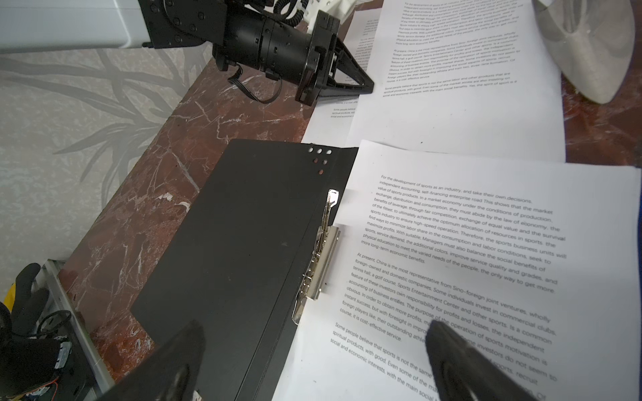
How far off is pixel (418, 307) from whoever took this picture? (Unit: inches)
7.4 inches.
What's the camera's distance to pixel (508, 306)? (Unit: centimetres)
16.6 centimetres.
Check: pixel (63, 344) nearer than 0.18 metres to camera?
Nope.
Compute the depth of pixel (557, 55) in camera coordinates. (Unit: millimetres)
223 millimetres.
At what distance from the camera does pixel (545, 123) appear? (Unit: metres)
0.212 metres.
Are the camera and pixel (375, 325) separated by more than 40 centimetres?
Nope.
